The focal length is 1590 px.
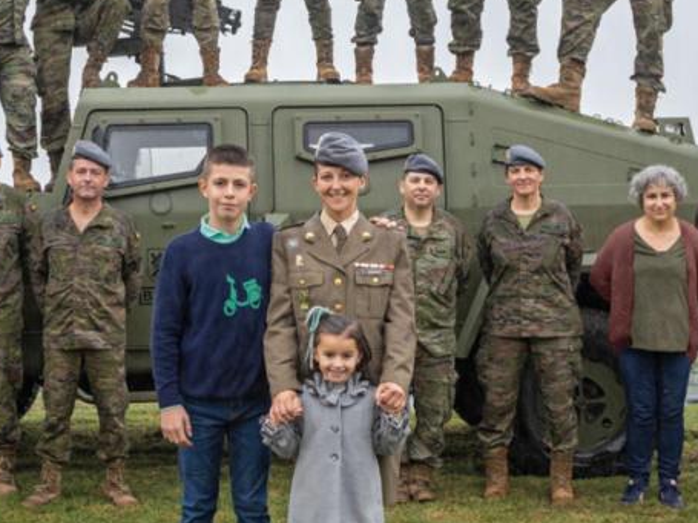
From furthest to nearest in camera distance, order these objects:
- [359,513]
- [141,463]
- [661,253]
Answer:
[141,463]
[661,253]
[359,513]

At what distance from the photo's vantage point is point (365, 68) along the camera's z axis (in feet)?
31.0

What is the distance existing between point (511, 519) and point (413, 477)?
642 mm

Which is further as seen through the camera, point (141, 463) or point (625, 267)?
point (141, 463)

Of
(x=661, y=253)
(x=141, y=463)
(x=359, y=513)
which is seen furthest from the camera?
(x=141, y=463)

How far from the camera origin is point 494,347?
785 cm

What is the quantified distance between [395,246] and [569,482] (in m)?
3.06

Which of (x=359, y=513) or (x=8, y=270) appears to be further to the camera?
(x=8, y=270)

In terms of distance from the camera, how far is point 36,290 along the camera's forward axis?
7.77 metres

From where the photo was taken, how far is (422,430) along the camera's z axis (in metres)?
7.77

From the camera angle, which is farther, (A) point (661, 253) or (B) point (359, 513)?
(A) point (661, 253)

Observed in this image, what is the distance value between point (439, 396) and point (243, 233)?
285cm

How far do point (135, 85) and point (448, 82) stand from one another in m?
1.83

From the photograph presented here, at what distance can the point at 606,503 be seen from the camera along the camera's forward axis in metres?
7.69

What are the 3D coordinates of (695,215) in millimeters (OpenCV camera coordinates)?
(1756, -234, 8087)

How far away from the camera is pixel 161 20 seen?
9287mm

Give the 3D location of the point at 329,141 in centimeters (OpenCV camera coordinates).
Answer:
(-6, -37, 496)

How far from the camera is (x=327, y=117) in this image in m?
8.36

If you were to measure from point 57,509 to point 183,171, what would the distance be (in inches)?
74.4

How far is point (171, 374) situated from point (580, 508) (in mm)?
3066

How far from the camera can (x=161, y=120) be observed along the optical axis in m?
8.34

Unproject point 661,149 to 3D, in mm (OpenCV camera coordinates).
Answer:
(1713, -614, 8717)

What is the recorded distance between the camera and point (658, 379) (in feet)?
25.1
